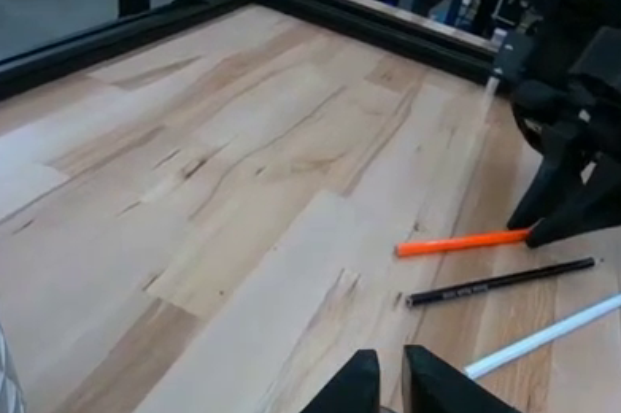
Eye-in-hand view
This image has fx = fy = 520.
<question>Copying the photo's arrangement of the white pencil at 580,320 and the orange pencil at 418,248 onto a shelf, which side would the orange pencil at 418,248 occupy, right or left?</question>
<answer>left</answer>
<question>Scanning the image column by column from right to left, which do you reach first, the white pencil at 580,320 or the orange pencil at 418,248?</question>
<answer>the white pencil</answer>
